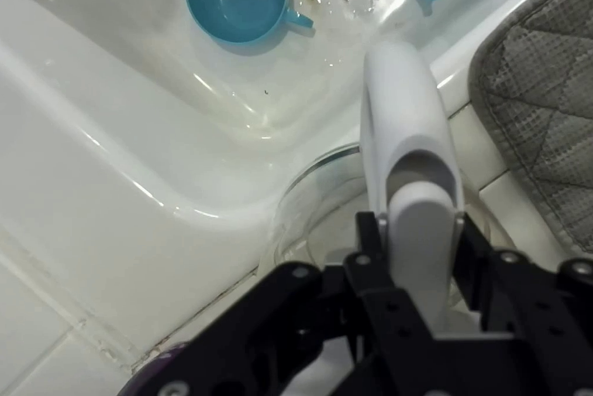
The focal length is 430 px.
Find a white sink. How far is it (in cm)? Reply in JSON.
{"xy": [152, 144], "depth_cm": 35.0}
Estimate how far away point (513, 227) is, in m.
0.32
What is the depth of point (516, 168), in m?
0.30
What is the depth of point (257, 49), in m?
0.47
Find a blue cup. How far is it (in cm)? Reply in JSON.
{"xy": [237, 6], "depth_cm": 44.0}
